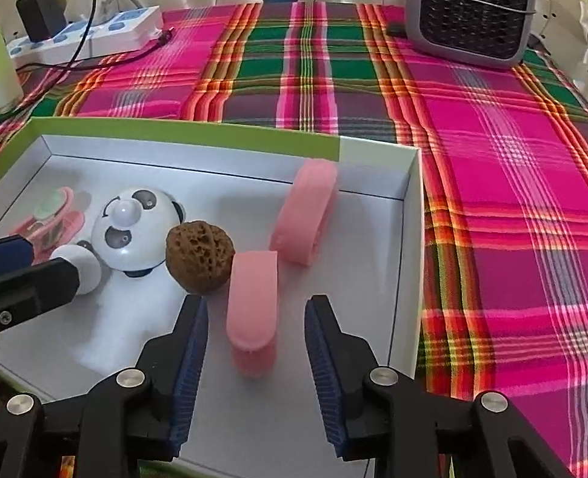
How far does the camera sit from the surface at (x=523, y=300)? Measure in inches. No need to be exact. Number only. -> 6
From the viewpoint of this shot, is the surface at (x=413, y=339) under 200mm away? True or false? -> True.
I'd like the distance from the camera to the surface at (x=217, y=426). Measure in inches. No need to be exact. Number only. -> 5
